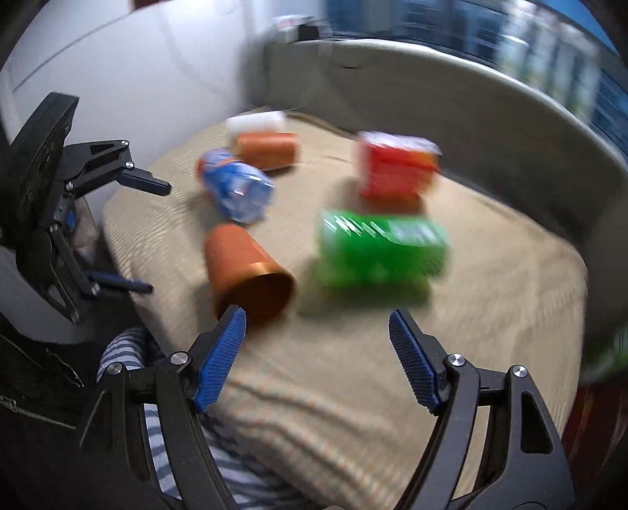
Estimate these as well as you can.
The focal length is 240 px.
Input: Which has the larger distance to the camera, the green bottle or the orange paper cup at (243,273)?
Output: The green bottle is deeper.
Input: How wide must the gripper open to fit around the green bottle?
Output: Probably around 5.9 cm.
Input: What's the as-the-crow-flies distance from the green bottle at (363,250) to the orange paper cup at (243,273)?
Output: approx 9.4 cm
